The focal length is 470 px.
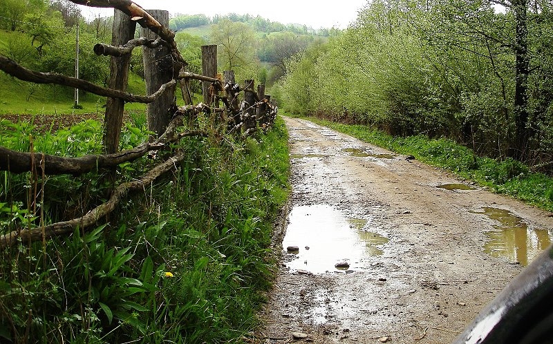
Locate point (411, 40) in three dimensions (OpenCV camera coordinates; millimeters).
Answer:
(4344, -4233, 15102)

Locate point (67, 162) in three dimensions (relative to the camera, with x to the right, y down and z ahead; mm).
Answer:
(-1126, -50, 2529)

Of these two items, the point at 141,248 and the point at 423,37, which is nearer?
the point at 141,248

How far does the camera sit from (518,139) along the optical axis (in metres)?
10.4

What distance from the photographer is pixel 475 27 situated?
33.1 ft

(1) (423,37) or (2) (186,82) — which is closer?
(2) (186,82)

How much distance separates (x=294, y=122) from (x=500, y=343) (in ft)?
113

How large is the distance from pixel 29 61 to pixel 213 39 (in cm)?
2189

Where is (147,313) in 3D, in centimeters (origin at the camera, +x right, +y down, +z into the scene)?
(-71, 78, 260)

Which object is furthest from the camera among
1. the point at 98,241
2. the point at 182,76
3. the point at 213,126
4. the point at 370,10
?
the point at 370,10

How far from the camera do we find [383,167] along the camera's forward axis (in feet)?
37.2

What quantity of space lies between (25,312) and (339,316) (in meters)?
2.43

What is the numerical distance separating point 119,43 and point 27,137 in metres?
0.96

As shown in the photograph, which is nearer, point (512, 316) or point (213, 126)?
point (512, 316)

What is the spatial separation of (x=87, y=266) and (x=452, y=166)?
10.4 meters

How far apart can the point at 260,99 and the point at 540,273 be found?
1593 cm

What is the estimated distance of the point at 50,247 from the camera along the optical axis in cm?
232

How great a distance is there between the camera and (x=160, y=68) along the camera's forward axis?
14.2 ft

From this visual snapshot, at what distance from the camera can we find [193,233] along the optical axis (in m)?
3.59

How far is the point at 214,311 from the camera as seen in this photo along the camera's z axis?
3.07m

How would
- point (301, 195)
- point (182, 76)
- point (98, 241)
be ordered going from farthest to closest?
point (301, 195)
point (182, 76)
point (98, 241)

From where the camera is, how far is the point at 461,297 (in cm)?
404

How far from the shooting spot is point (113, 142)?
3.20m
